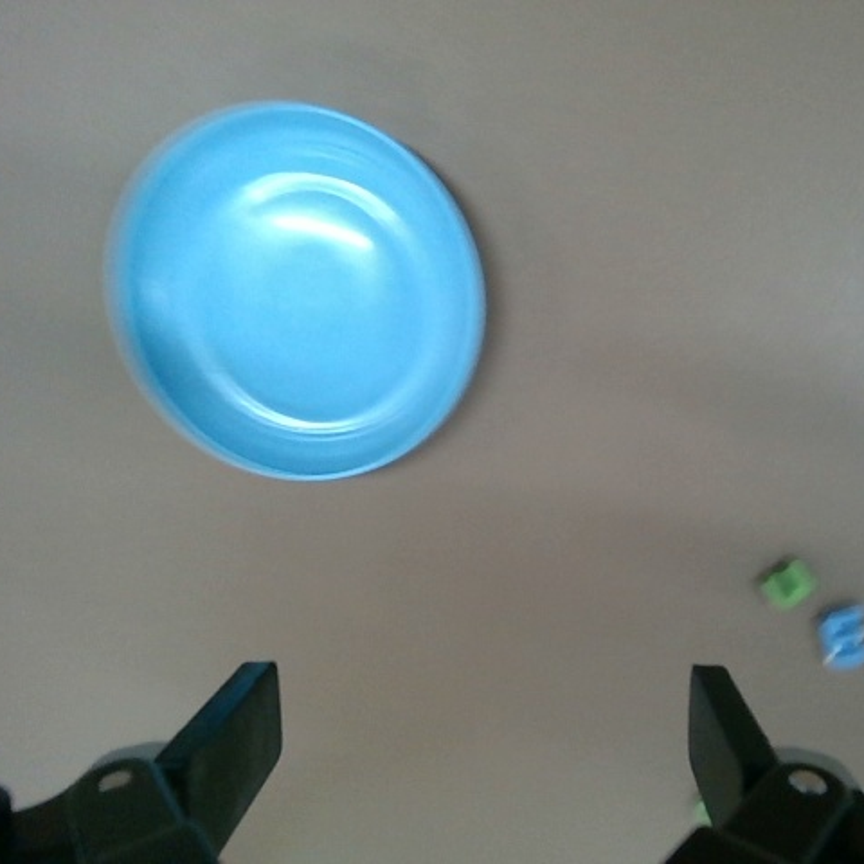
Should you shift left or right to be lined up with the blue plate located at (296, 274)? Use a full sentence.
Relative to the end effector, the blue plate located at (296, 274) falls on the left.
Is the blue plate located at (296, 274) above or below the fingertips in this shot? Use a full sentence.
In the shot, the blue plate located at (296, 274) is above the fingertips.
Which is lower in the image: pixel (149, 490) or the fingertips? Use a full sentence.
In the image, the fingertips appear lower than pixel (149, 490).
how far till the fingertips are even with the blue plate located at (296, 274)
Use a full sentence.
The approach-axis offset between the TCP and the blue plate located at (296, 274) is 238 millimetres.
